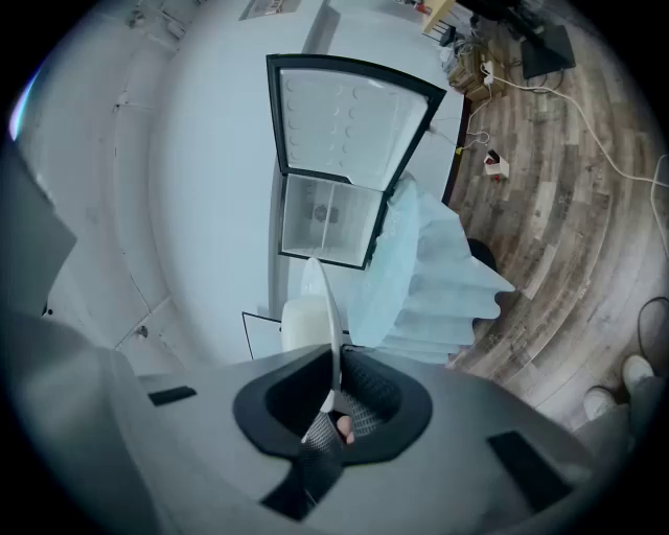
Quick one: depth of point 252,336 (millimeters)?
1546 millimeters
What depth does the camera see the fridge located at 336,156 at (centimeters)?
47.1 centimeters
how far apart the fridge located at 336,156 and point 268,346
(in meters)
1.878 meters
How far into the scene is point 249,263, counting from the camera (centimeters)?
133.4 centimeters
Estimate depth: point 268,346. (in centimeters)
159.8 centimeters
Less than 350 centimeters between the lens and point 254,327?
Yes
